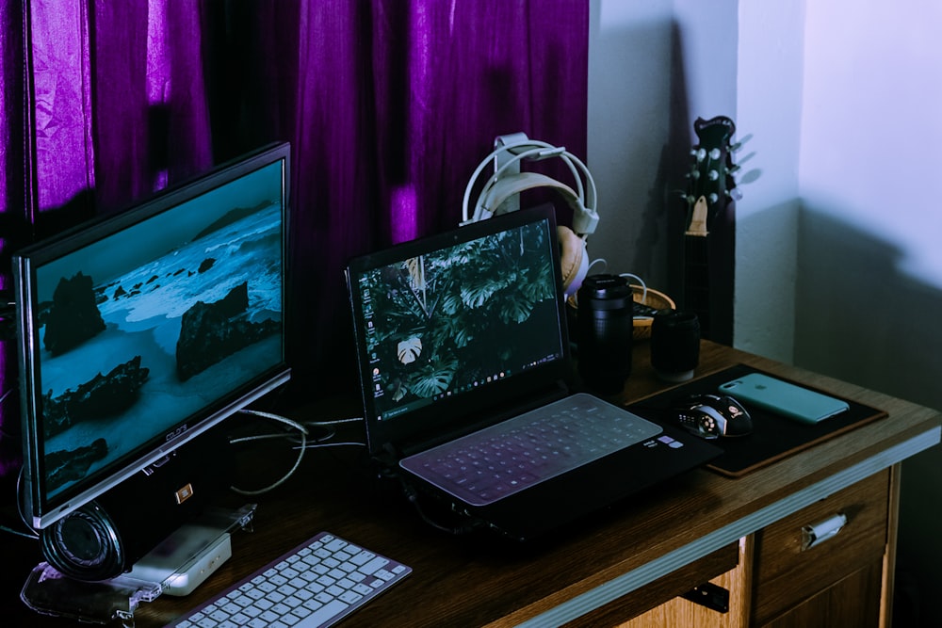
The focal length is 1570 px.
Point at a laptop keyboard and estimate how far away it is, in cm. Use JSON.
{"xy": [529, 448], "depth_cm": 162.5}
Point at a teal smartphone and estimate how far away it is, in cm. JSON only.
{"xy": [784, 397], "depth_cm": 177.7}
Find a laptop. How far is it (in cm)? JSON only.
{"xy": [493, 383], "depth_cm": 169.0}
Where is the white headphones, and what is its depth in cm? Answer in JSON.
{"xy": [532, 180], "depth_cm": 188.0}
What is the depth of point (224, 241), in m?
1.521
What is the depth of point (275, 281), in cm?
161.0
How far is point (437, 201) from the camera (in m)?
1.945
